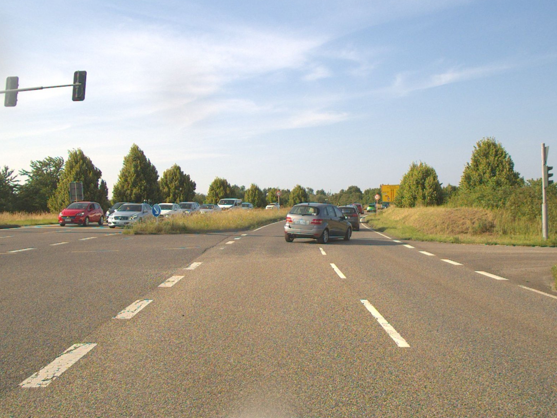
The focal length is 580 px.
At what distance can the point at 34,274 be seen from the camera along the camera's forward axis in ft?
40.1

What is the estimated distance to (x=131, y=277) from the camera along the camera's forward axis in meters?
12.1

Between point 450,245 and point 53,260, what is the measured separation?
15.1 m

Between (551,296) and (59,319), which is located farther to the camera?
(551,296)

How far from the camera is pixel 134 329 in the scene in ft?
23.3

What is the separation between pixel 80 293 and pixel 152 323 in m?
2.87

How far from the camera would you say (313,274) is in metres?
12.8

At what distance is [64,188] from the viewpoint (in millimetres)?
65296

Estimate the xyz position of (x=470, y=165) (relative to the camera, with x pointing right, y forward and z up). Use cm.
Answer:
(1570, 4685, 338)

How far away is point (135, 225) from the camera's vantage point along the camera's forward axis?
27442 mm

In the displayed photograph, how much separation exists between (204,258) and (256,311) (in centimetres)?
811

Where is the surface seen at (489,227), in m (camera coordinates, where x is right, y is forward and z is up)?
(10.94, 29.75, -0.91)

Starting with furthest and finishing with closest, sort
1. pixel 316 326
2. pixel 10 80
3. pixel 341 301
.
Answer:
pixel 10 80 > pixel 341 301 > pixel 316 326

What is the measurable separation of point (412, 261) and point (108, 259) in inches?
334

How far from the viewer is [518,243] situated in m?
24.2

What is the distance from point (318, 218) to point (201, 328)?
1589 centimetres

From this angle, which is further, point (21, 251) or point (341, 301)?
point (21, 251)

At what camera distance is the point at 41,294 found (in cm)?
961

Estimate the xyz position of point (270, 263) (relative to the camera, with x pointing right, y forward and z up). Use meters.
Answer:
(-0.20, 14.90, -1.35)

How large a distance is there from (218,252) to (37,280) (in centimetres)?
731

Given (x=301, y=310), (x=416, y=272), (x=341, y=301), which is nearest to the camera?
(x=301, y=310)

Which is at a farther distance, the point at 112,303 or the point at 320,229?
the point at 320,229

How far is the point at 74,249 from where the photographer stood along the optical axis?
61.7 ft
